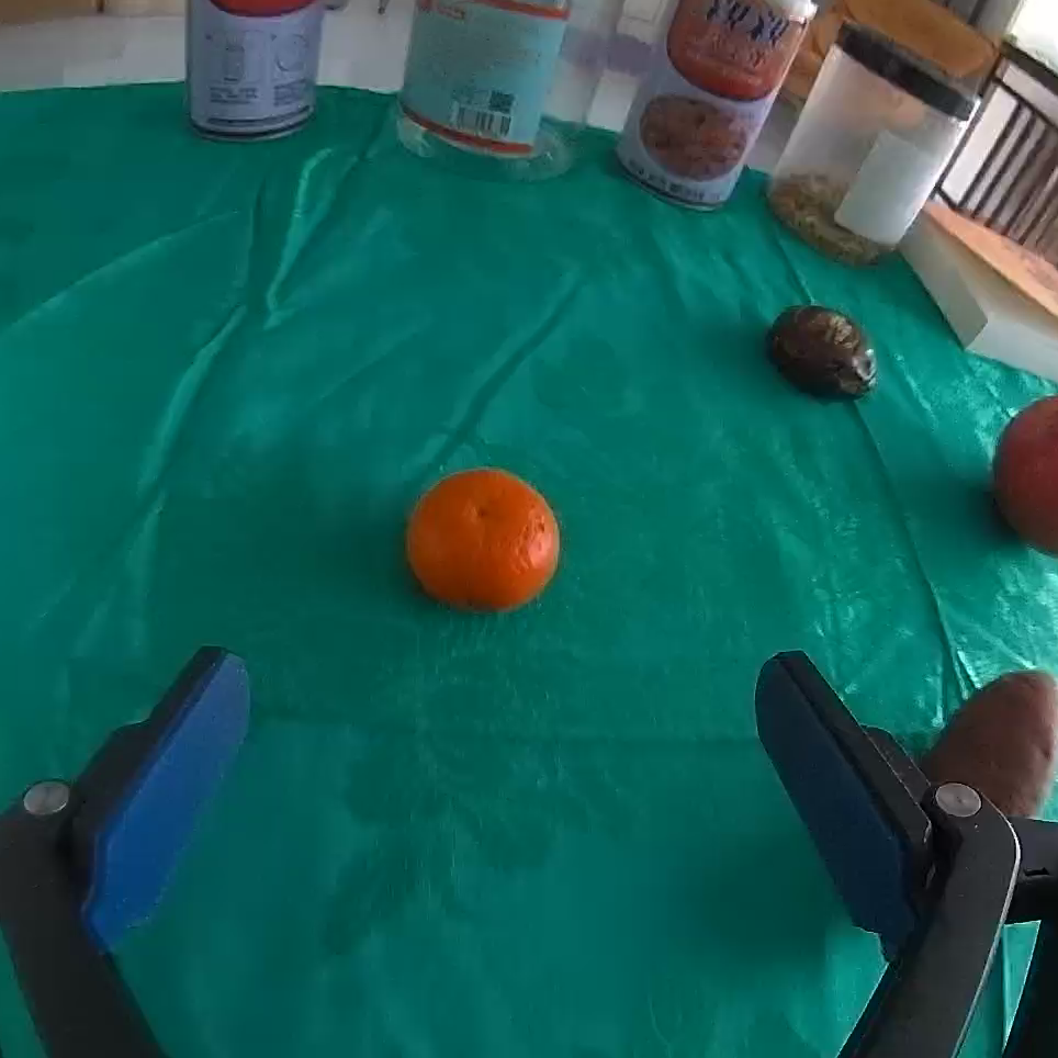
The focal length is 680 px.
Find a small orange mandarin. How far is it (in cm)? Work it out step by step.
Pixel: (483, 540)
Endpoints: (404, 539), (560, 539)
Size in the image = 560 − 404 = 156 px
True size ≈ 3.5 cm
Depth = focal length × true size / size in the image = 680 × 3.5 / 156 = 15.3 cm
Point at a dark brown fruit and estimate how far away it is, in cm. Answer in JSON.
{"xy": [823, 353], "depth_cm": 23.1}
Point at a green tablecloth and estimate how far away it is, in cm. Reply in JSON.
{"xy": [401, 897], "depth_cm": 11.8}
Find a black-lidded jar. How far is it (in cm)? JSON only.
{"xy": [873, 156], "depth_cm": 28.0}
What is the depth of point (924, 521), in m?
0.22
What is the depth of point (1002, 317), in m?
0.29
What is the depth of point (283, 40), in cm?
23.8
